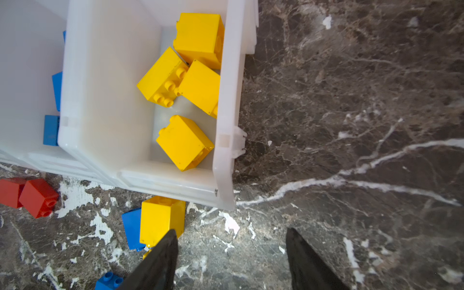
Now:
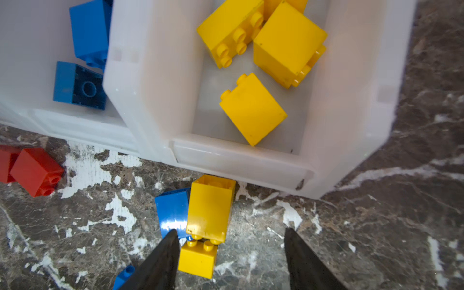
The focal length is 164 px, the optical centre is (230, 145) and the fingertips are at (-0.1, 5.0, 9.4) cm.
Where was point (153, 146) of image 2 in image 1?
[107, 177]
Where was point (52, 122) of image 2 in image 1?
[43, 161]
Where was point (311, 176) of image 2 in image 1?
[216, 193]
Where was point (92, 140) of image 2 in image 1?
[72, 172]
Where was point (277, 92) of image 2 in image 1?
[209, 124]
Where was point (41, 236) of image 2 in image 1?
[44, 249]
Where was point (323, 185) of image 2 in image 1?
[226, 200]
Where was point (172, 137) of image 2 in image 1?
[120, 169]
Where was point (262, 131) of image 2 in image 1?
[187, 159]
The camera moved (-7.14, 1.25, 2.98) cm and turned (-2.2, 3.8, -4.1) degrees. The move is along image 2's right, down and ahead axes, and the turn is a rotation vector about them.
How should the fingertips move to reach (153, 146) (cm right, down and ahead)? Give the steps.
Match in image 1: (107, 177)
Lens distortion: small
With the camera's turn undone = (107, 177) rotated by (2.2, -3.8, 4.1) degrees = (88, 162)
Shift in x = 88 − 153 = -65 px
Pixels from centre = 88 − 230 = -142 px
Depth = (focal length × move right − pixels from centre × move ahead) / shift = (164 × (-7.14) − (-142) × 2.98) / (-65) = (-1170.96 − (-423.16)) / (-65) = -747.8 / (-65) = 11.5 cm
Right of the camera = (x − centre x) × depth / focal length = (153 − 230) × 11.5 / 164 = -5.4 cm
Down from the camera = (y − centre y) × depth / focal length = (146 − 145) × 11.5 / 164 = 0.1 cm
Offset = (right, down, depth) − fingertips = (-5.4, 0.1, 11.5) − (-0.1, 5.0, 9.4) = (-5.3, -4.9, 2.1) cm
If I closed now, would that point be between the fingertips? no
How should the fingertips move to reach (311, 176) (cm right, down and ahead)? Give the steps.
Match in image 1: (216, 193)
Lens distortion: small
With the camera's turn undone = (216, 193) rotated by (2.2, -3.8, 4.1) degrees = (202, 185)
Shift in x = 202 − 311 = -109 px
Pixels from centre = 202 − 230 = -28 px
Depth = (focal length × move right − pixels from centre × move ahead) / shift = (164 × (-7.14) − (-28) × 2.98) / (-109) = (-1170.96 − (-83.44)) / (-109) = -1087.52 / (-109) = 10.0 cm
Right of the camera = (x − centre x) × depth / focal length = (311 − 230) × 10.0 / 164 = 4.9 cm
Down from the camera = (y − centre y) × depth / focal length = (176 − 145) × 10.0 / 164 = 1.9 cm
Offset = (right, down, depth) − fingertips = (4.9, 1.9, 10.0) − (-0.1, 5.0, 9.4) = (5.0, -3.1, 0.6) cm
If I closed now, would that point be between the fingertips? no
